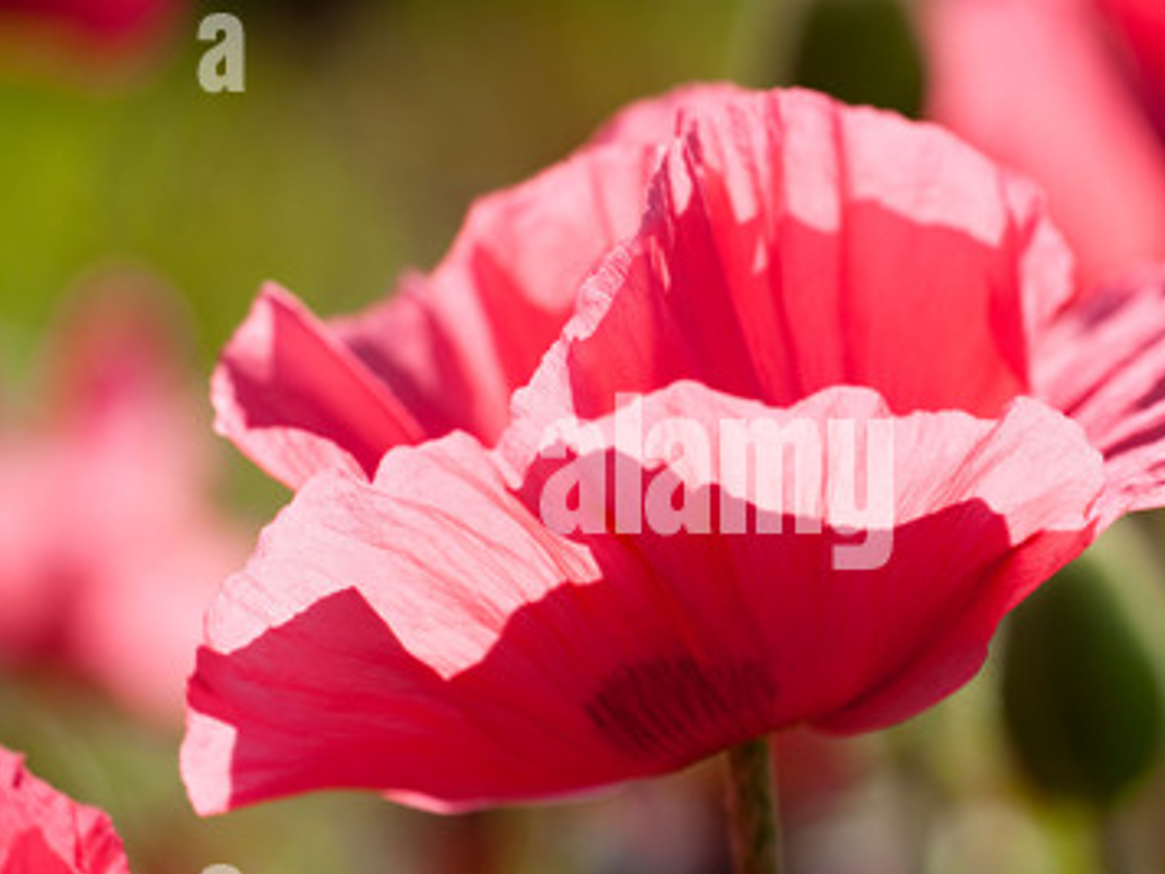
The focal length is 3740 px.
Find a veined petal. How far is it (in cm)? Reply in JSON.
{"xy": [610, 607], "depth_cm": 41.6}
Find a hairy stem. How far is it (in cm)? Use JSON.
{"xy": [757, 859], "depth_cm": 43.1}
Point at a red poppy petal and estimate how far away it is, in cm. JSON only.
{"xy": [1143, 374], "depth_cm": 43.2}
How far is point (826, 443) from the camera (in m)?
0.397
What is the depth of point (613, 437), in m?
0.393
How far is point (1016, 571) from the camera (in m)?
0.414
